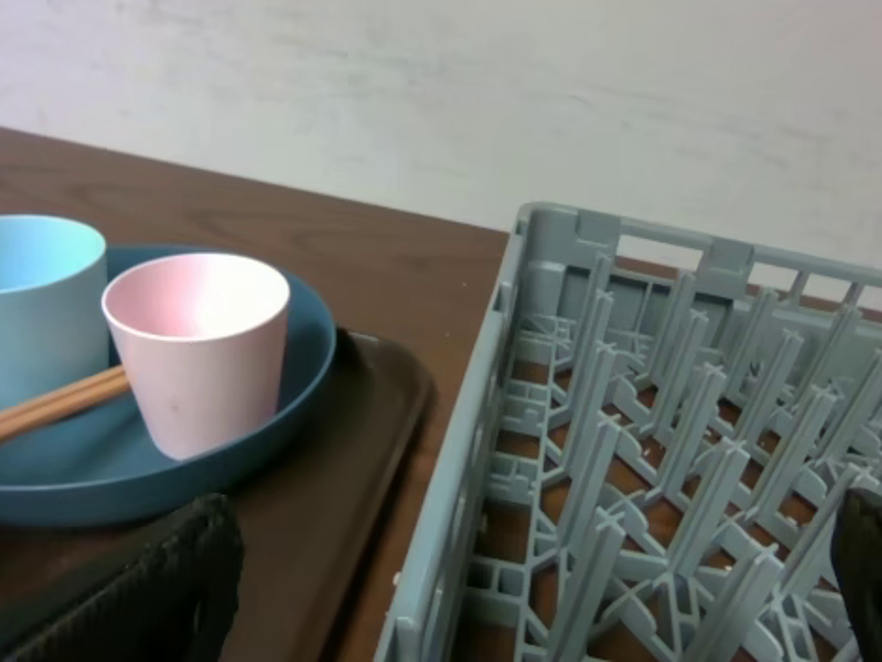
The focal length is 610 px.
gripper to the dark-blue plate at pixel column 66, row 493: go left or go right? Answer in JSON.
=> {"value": "left"}
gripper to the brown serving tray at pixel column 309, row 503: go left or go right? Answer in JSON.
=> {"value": "left"}
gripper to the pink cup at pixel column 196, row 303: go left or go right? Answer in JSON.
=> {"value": "left"}
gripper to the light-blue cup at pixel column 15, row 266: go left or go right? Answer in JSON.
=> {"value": "left"}
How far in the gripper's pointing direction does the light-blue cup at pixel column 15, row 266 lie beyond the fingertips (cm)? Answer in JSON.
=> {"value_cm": 20.9}
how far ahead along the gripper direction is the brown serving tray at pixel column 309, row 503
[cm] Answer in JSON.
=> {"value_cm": 15.7}
